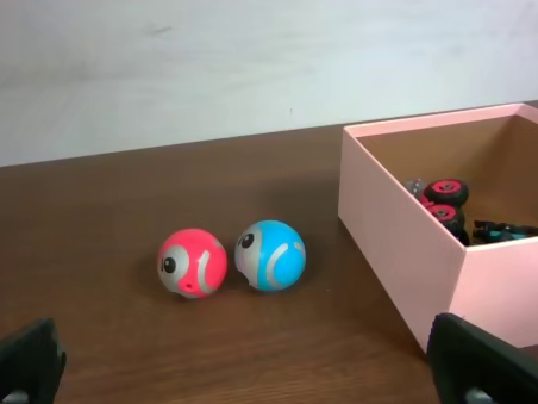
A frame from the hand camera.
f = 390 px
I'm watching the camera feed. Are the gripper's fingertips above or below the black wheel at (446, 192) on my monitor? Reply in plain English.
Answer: In the image, the gripper's fingertips are below the black wheel at (446, 192).
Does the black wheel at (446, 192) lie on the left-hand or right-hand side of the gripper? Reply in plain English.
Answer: My answer: right.
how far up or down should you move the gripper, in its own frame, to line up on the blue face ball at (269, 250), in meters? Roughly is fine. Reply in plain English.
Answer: You'd move 0.10 m down.
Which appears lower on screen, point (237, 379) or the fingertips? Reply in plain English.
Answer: In the photo, point (237, 379) appears lower than the fingertips.
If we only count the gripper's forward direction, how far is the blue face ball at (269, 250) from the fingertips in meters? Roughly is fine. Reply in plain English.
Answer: I'd say 0.18 m.
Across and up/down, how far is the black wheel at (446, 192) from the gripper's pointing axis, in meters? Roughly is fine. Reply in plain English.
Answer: It's 0.17 m right and 0.07 m down.
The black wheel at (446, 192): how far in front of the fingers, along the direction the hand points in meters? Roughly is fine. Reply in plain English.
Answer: The black wheel at (446, 192) is 0.22 m ahead.
